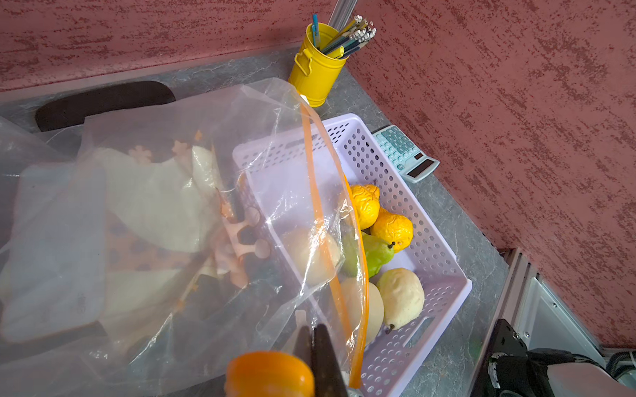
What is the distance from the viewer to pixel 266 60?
1.785 ft

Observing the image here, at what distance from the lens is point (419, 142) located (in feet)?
2.266

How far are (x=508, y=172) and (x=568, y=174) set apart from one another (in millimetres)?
98

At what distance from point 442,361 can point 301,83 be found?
0.534 meters

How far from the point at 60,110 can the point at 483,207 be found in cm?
83.8

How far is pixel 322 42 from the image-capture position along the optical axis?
18.92 inches

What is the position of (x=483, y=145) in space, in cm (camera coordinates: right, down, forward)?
(38.7, -11.6, 59.0)

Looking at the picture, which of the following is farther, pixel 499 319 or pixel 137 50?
pixel 499 319

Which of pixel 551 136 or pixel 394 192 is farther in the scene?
pixel 551 136

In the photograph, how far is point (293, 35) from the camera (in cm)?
61.7

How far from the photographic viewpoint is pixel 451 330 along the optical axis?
17.77 inches

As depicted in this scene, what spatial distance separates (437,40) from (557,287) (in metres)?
0.625

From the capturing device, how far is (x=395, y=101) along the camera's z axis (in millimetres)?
687

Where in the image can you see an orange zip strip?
(321, 223)

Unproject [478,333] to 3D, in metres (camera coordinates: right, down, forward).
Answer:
(0.302, 0.239, 0.475)

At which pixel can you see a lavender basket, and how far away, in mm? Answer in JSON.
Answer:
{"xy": [440, 302], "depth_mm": 381}

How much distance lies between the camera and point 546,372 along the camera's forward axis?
35.3cm

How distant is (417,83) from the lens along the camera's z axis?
0.629m

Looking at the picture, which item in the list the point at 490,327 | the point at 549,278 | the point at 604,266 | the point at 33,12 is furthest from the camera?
the point at 549,278
